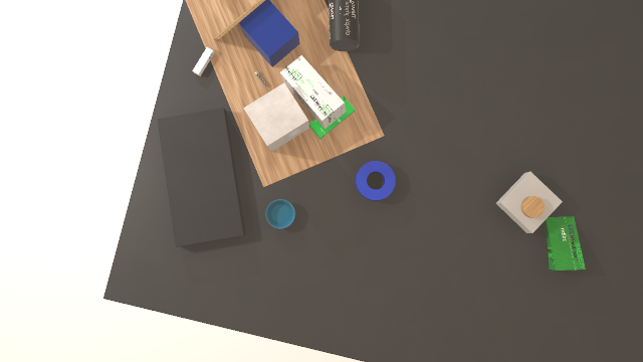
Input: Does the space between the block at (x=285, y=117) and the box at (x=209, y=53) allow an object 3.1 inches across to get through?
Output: yes
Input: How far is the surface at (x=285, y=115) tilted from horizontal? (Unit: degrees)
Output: approx. 0°
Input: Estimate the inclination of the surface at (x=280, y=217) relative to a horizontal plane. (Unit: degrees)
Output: approx. 2°
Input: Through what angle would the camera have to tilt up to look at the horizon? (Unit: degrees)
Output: approx. 85°
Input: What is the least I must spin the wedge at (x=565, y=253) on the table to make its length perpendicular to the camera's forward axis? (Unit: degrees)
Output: approx. 88°
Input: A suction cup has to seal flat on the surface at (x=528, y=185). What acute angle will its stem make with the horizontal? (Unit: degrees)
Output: approx. 90°
